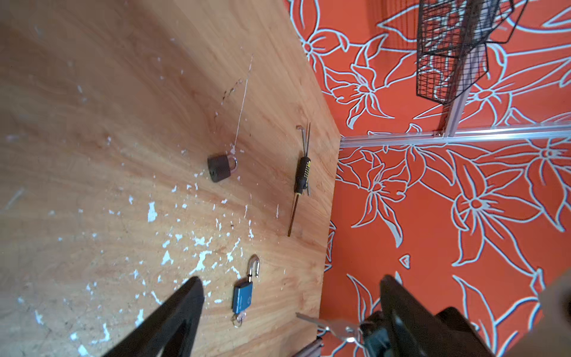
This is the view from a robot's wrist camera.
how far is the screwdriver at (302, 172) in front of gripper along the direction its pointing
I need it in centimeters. about 39.2 centimeters
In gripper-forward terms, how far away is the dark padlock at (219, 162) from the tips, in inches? about 7.9 inches
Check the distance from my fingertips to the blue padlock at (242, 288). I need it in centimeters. about 27.7 centimeters
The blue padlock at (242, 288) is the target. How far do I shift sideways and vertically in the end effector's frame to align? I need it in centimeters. 7.5 centimeters left and 21.8 centimeters down
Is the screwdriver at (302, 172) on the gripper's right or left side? right
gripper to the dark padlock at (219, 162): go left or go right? left
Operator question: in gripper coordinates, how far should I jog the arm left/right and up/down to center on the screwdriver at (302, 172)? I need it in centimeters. 3.6 centimeters right and 14.3 centimeters down
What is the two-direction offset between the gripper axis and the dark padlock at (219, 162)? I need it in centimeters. 9.8 centimeters left and 2.9 centimeters down
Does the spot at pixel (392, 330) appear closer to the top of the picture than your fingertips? no
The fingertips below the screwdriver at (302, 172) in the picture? yes
